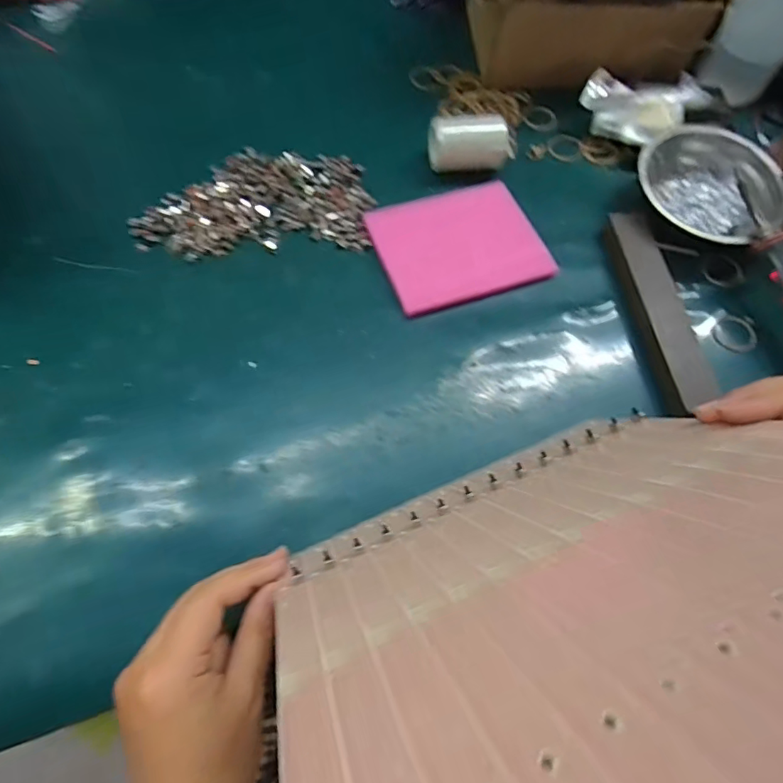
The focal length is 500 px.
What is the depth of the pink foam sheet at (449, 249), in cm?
43.5
